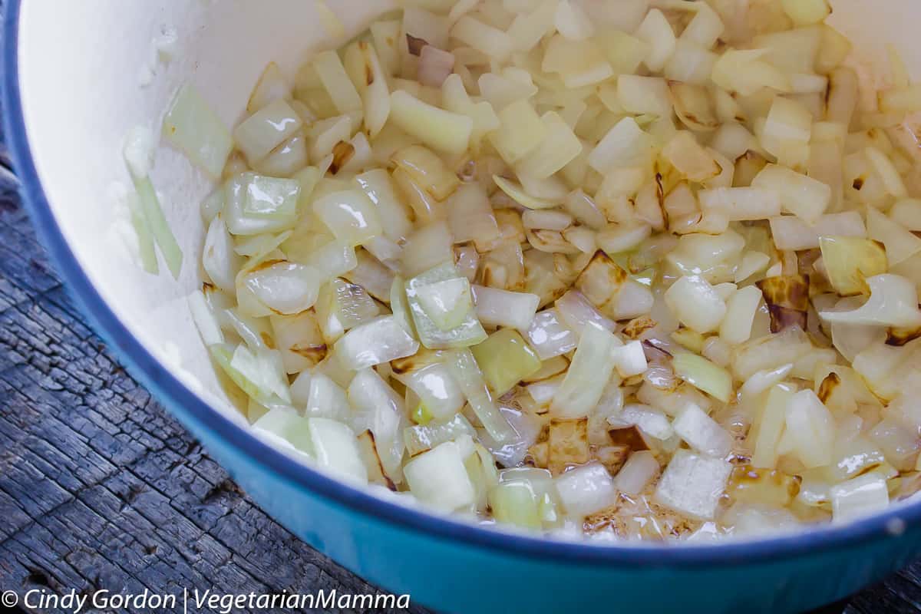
[request] What's the length of the vector from the translucent onion piece at (x=378, y=417) to the spot at pixel (x=678, y=226)?
[reply] Between the translucent onion piece at (x=378, y=417) and the spot at pixel (x=678, y=226), the distance is 70 mm.
[request] Say the depth of the translucent onion piece at (x=378, y=417).
[reply] The distance between the lens and the translucent onion piece at (x=378, y=417) is 240 mm.
[request] Work out how far the spot at pixel (x=798, y=470) is from the camera's viewpoint.
[reply] From the lens, the spot at pixel (x=798, y=470) is about 239 mm away.
[request] What depth would a depth sensor at the camera report for the spot at pixel (x=271, y=105)?
[reply] The scene depth at the spot at pixel (x=271, y=105) is 260 mm.
[request] Quick check: how far is the spot at pixel (x=798, y=470) from the spot at pixel (x=271, y=105)?
[reply] Straight-line distance, the spot at pixel (x=798, y=470) to the spot at pixel (x=271, y=105): 114 mm.
